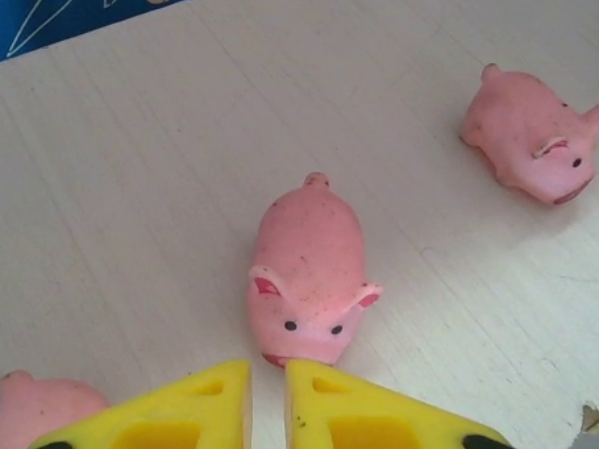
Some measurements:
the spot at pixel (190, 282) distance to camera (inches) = 5.8
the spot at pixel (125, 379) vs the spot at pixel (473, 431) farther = spot at pixel (125, 379)
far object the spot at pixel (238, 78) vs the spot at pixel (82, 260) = spot at pixel (238, 78)
